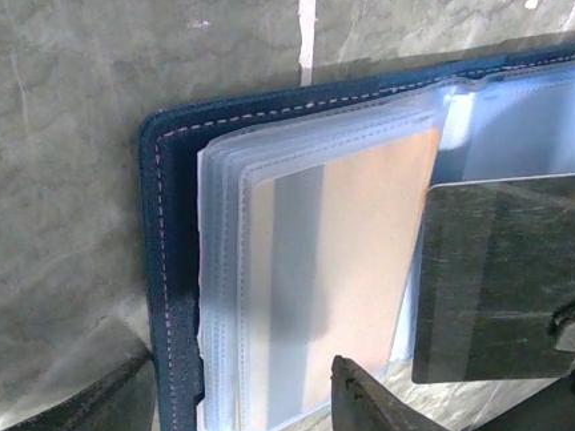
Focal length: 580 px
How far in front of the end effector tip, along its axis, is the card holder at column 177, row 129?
around 1.5cm

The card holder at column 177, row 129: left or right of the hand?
left

